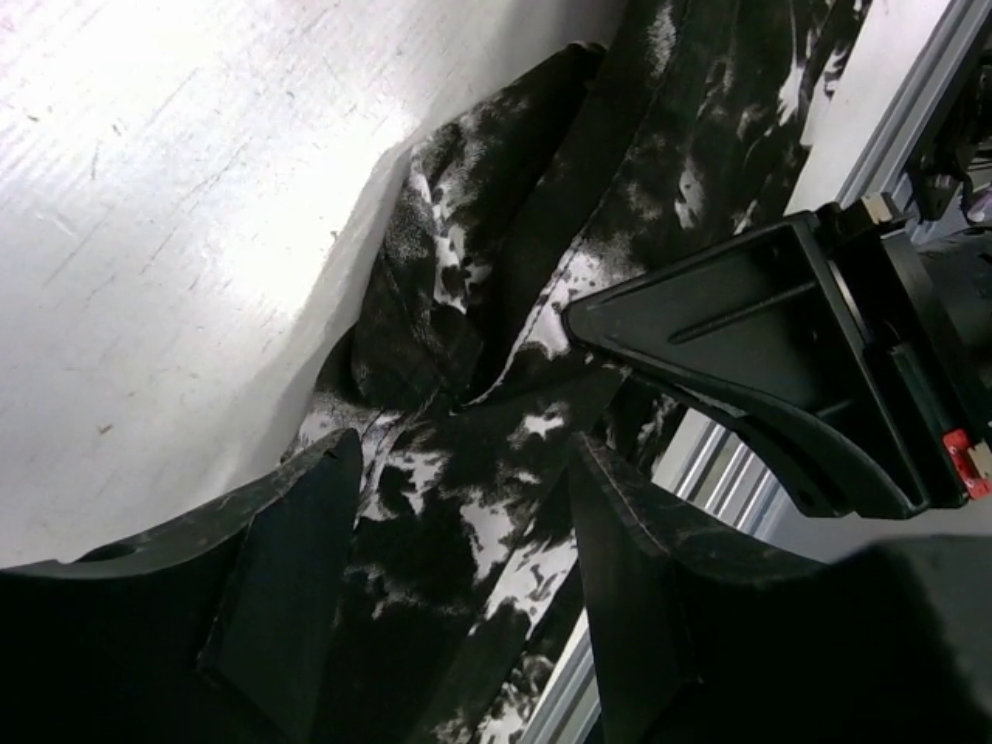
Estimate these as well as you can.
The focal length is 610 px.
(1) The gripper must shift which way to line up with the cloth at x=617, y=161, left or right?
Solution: Right.
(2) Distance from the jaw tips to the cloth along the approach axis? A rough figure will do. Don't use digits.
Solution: Nine centimetres.
